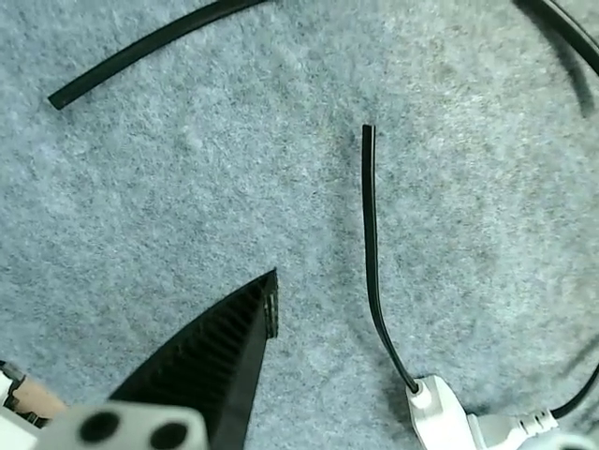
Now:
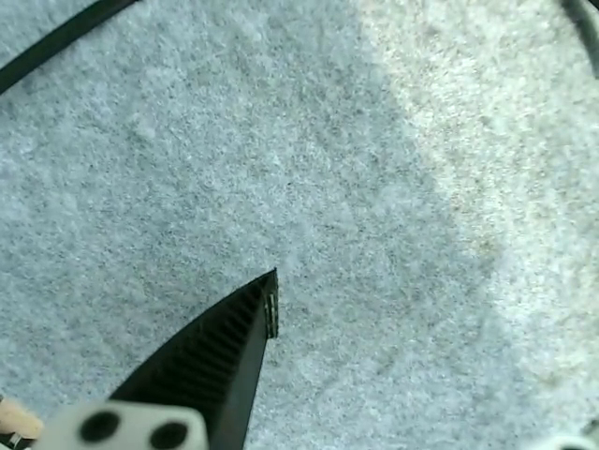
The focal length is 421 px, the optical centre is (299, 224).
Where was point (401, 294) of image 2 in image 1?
[405, 295]
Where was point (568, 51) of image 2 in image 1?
[561, 93]
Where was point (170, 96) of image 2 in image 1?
[216, 111]
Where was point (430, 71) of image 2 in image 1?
[444, 103]
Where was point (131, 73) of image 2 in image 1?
[183, 90]
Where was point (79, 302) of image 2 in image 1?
[111, 290]
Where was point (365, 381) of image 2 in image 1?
[367, 371]
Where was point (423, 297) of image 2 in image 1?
[424, 298]
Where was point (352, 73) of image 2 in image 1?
[377, 101]
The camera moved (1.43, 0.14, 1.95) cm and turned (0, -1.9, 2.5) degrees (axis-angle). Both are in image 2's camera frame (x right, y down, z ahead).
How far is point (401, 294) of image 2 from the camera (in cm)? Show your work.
Same point in image 1: (405, 295)
Lens distortion: small
Corrected for the turn = (405, 295) rotated by (0, 1.9, -2.5) degrees = (423, 291)
Parallax in x = 423 - 401 = 22 px
Pixels from centre = 423 - 299 = 124 px
Depth = (focal length · move right - pixels from centre · move ahead) / parallax = (421 · 1.43 - 124 · 1.95) / 22 = (602.03 - 241.8) / 22 = 360.23 / 22 = 16.4 cm
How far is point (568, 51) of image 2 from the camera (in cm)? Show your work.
Same point in image 1: (561, 93)
Lens distortion: small
Corrected for the turn = (561, 93) rotated by (0, 1.9, -2.5) degrees = (575, 78)
Parallax in y = 78 - 51 = 27 px
Pixels from centre = 78 - 224 = -146 px
Depth = (focal length · move down - pixels from centre · move ahead) / parallax = (421 · 0.14 - (-146) · 1.95) / 27 = (58.94 - (-284.7)) / 27 = 343.64 / 27 = 12.7 cm
